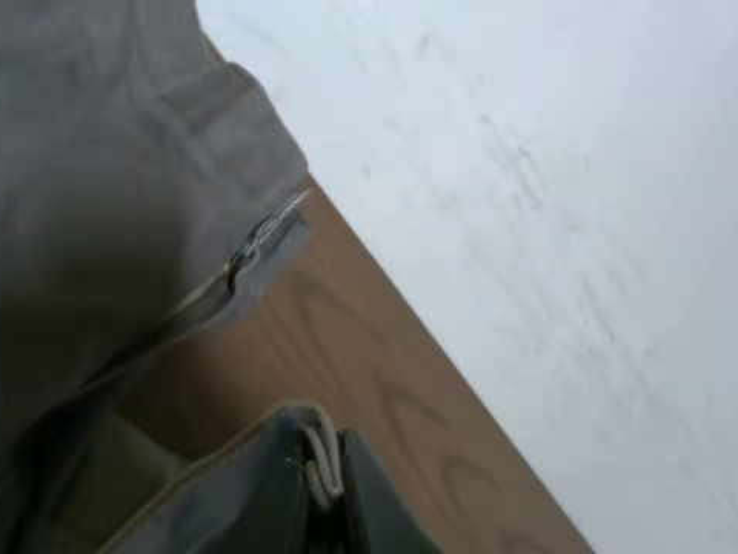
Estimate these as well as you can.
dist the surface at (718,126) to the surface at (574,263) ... 126 millimetres
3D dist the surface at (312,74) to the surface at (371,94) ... 47 millimetres
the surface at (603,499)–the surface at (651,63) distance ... 436 millimetres
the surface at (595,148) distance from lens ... 351 millimetres
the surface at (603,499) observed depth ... 545 millimetres
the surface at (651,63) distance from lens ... 316 millimetres
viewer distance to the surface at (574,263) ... 402 millimetres
